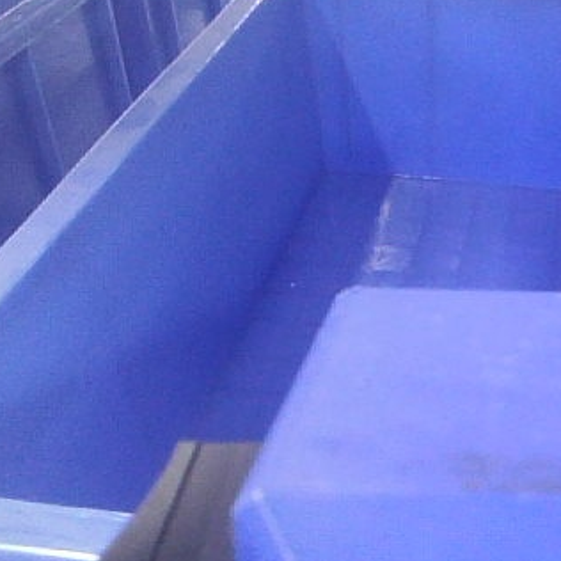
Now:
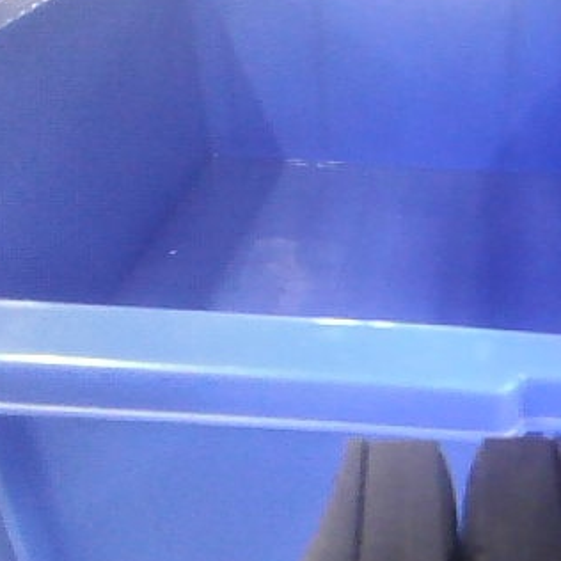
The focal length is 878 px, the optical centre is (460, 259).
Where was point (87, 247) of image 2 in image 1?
[221, 297]
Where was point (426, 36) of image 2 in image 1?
[535, 65]
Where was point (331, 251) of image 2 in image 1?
[437, 285]
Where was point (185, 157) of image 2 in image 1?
[302, 180]
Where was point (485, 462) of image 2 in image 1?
moved
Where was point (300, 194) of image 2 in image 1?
[408, 217]
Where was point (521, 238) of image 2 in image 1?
out of view
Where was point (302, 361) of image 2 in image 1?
out of view
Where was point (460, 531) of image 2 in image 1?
on the gripper
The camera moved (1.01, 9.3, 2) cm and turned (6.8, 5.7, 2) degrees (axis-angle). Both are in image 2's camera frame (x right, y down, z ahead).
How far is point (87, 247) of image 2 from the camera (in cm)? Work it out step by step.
Same point in image 1: (221, 297)
Lens distortion: small
With the camera's turn undone = (221, 297) rotated by (-6.8, -5.7, -2) degrees = (124, 416)
Disparity in y = 416 - 247 = 169 px
Pixels from centre = 416 - 259 = 157 px
Depth = (focal length · move down - pixels from centre · move ahead) / disparity = (878 · 9.3 - 157 · 2) / 169 = (8165.4 - 314) / 169 = 7851.4 / 169 = 46.5 cm
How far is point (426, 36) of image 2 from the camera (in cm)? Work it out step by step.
Same point in image 1: (535, 65)
Lens distortion: small
With the camera's turn undone = (535, 65) rotated by (-6.8, -5.7, -2) degrees = (442, 172)
Disparity in y = 172 - 36 = 136 px
Pixels from centre = 172 - 259 = -87 px
Depth = (focal length · move down - pixels from centre · move ahead) / disparity = (878 · 9.3 - (-87) · 2) / 136 = (8165.4 - (-174)) / 136 = 8339.4 / 136 = 61.3 cm
